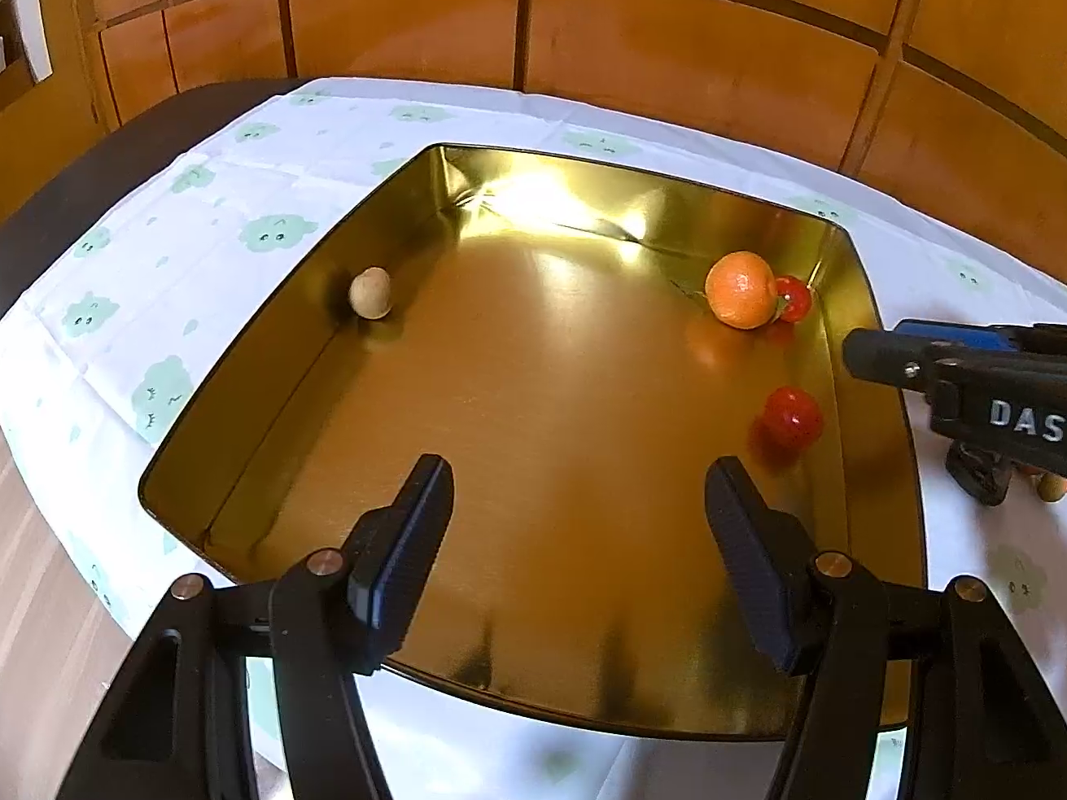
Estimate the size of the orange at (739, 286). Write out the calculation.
Actual size ≈ 4.1 cm
Edge pixels: (729, 253), (753, 327)
Size in pixels = √((753 − 729)² + (327 − 253)²) = 78 px
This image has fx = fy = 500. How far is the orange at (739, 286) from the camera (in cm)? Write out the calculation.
Depth = focal length × actual size / size in pixels = 500 × 4.1 / 78 = 26.3 cm
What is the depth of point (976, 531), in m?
0.196
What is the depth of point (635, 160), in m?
0.412
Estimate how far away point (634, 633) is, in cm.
16.3
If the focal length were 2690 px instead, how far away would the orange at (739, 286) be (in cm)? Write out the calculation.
Depth = focal length × actual size / size in pixels = 2690 × 4.1 / 78 = 141.4 cm
